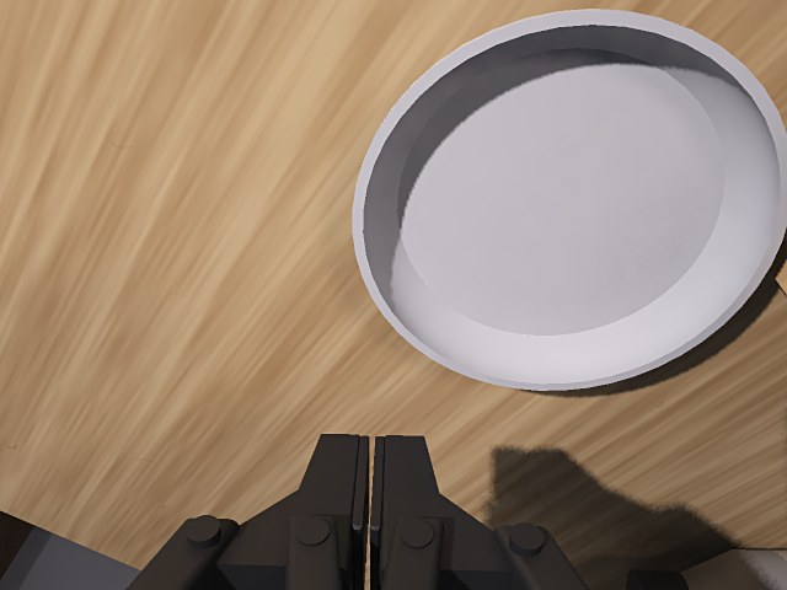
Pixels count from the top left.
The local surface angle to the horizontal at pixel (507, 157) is 0 deg.
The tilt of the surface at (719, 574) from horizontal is 69 deg.
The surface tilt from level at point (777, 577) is 80 deg.
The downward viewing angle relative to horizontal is 54 deg.
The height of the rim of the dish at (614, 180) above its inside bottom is 1.0 cm.
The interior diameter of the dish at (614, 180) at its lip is 7.9 cm.
